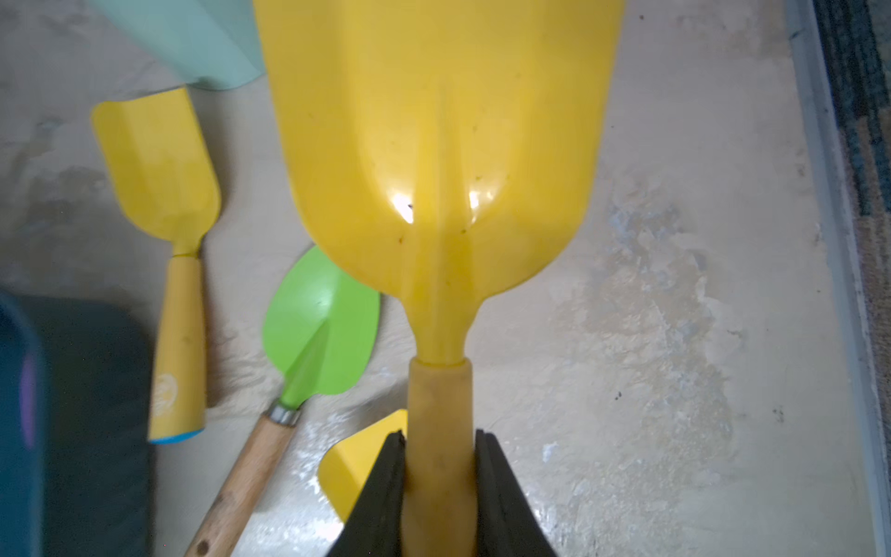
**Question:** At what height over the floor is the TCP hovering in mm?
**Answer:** The tips are 112 millimeters up.

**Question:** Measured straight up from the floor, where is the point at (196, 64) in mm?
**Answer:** It's 16 millimeters up.

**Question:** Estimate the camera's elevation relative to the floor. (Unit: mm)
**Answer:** The camera is at 210 millimeters.

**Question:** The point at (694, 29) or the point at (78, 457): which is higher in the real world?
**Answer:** The point at (78, 457) is higher.

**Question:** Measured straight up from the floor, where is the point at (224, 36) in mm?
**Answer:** Its height is 33 millimeters.

